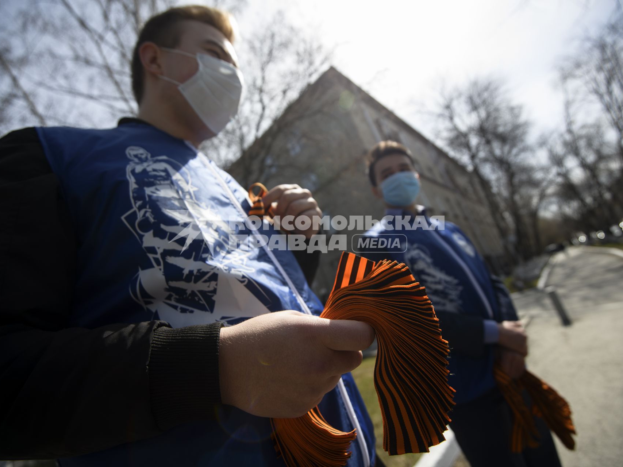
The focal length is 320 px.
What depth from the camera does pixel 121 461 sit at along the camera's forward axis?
2.50 ft

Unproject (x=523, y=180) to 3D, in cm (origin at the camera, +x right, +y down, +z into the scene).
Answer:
(1819, -456, 2804)

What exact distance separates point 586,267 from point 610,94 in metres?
14.3

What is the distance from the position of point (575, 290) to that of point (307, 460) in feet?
42.4

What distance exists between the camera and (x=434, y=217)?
2272 mm

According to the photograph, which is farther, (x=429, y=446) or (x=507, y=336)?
(x=507, y=336)

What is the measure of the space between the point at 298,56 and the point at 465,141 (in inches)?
648

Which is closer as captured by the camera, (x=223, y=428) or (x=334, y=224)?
(x=223, y=428)

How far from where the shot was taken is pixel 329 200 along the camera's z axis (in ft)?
30.6

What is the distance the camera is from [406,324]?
0.75 m

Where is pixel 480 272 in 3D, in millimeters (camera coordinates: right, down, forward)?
(1136, 263, 2191)

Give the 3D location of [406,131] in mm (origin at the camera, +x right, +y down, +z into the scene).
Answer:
(5673, -6129, 19526)

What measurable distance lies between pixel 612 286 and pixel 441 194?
41.8 ft

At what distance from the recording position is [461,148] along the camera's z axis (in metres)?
20.8

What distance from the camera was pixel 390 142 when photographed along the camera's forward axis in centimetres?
269

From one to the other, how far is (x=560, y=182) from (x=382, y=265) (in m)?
46.9

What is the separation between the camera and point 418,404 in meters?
0.76

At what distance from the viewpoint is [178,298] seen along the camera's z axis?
896 mm

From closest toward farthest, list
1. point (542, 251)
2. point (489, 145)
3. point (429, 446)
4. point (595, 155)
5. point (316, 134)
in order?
point (429, 446) < point (316, 134) < point (489, 145) < point (595, 155) < point (542, 251)

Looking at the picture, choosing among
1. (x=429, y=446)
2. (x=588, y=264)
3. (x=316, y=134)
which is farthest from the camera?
(x=588, y=264)

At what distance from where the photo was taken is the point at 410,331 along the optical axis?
752mm

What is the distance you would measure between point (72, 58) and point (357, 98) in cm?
717

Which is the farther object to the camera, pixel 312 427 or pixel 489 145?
pixel 489 145
